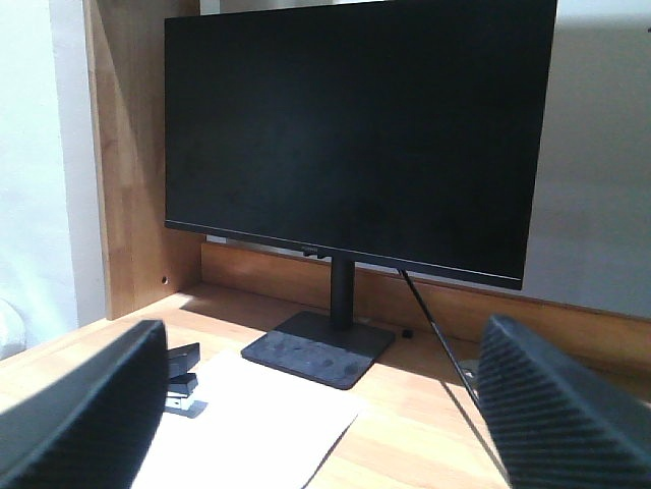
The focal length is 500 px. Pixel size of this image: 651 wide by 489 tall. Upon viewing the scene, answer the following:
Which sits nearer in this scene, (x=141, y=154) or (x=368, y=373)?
(x=368, y=373)

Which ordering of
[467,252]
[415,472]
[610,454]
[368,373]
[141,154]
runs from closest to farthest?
[610,454] < [415,472] < [467,252] < [368,373] < [141,154]

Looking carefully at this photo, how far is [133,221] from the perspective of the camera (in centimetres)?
83.0

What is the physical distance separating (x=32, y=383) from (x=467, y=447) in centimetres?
52.8

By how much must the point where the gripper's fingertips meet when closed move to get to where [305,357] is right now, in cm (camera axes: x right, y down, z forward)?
(-2.8, 15.5, 58.4)

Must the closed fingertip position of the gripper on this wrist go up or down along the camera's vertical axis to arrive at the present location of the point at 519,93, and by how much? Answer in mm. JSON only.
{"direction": "up", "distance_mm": 171}

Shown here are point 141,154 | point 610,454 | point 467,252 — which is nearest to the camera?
point 610,454

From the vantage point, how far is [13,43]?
0.773m

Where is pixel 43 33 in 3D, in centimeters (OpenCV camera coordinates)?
(-41.5, -28.3, 74.2)

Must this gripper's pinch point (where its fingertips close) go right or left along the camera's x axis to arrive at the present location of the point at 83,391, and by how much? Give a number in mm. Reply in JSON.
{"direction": "left", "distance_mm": 39}

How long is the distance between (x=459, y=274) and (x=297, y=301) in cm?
38.6

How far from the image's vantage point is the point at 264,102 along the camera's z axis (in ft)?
2.252

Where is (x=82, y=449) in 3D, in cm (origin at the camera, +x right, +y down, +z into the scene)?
(-3.9, 3.6, 8.0)

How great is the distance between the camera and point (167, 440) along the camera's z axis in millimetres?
520

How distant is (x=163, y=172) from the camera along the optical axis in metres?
0.871

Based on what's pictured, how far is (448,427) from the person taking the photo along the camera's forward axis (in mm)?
566

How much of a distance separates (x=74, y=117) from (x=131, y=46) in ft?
0.475

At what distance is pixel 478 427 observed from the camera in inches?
22.38

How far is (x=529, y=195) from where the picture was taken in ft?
1.784

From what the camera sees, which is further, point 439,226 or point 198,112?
point 198,112

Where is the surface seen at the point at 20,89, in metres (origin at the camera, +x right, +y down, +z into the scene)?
(-0.476, -0.212, 0.787)

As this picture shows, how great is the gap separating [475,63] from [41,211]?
711 mm

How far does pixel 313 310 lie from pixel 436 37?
492mm

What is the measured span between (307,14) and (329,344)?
0.455 m

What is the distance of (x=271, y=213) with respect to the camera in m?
0.707

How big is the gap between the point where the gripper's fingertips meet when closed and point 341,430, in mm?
472

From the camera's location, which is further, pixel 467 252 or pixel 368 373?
pixel 368 373
